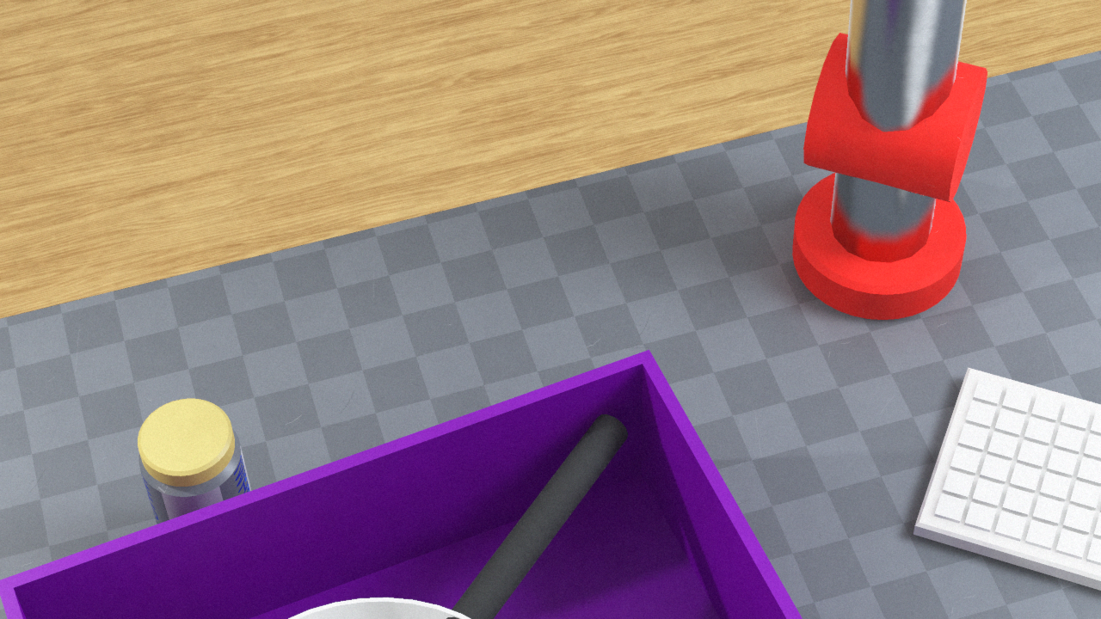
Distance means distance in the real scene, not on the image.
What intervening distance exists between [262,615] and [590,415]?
235 mm

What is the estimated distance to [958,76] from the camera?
1370 millimetres

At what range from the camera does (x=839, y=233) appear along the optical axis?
147.5 cm

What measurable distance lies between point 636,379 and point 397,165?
50.06 inches

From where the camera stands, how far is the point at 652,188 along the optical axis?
1.56m

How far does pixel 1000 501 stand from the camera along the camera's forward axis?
4.510ft

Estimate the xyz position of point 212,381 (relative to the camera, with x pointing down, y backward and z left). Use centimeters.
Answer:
(4.8, -146.7, 22.5)

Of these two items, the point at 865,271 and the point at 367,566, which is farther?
the point at 865,271

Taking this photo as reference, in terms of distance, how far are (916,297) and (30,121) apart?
4.771ft

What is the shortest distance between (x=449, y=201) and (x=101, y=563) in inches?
51.56

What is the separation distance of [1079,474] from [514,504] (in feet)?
1.16

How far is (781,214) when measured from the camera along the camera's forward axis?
1.54 m

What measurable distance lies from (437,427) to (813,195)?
1.175 ft

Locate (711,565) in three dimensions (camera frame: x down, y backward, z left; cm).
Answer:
(15.2, -131.8, -9.6)

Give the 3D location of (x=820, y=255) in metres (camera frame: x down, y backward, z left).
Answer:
(-0.036, -1.475, -0.180)

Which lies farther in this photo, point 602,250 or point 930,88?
point 602,250

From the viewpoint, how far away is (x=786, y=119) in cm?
258.7

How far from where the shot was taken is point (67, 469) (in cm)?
142.6

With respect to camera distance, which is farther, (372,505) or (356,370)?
(356,370)

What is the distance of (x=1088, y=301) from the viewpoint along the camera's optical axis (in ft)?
4.88

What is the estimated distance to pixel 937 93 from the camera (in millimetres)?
1344
